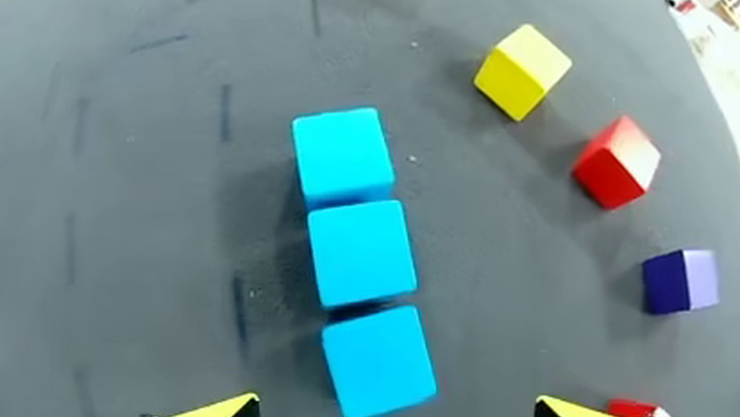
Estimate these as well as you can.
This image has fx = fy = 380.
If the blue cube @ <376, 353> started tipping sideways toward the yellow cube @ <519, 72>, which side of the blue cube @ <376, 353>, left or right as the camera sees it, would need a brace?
Right
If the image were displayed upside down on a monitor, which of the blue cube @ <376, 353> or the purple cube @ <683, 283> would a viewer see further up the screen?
The blue cube
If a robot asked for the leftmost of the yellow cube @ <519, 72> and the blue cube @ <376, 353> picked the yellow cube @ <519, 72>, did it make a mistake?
Yes
